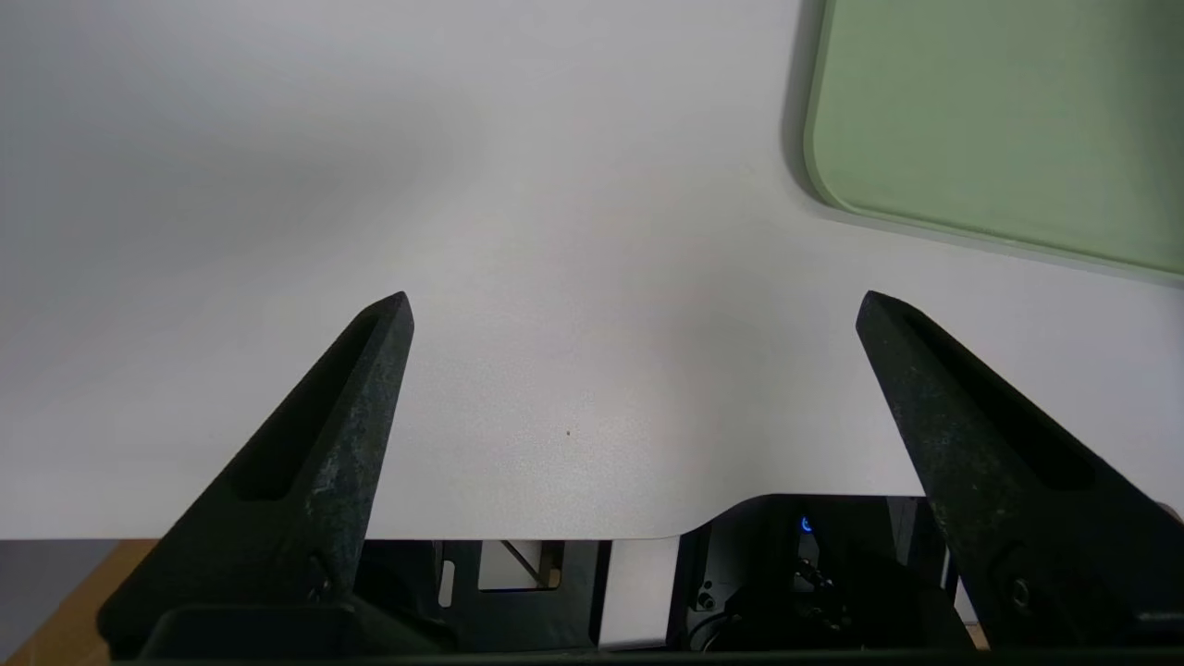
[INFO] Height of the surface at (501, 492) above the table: 0.0 inches
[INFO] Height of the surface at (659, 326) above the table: 0.0 inches
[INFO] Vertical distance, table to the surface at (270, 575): 7.5 inches
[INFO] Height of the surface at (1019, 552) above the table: 8.0 inches
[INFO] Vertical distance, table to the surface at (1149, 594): 8.5 inches
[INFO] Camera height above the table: 10.1 inches
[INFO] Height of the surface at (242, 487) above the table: 7.0 inches
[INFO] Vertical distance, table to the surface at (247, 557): 7.4 inches
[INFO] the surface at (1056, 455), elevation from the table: 7.8 inches
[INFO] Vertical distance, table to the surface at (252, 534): 7.3 inches
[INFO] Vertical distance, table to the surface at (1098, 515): 8.2 inches
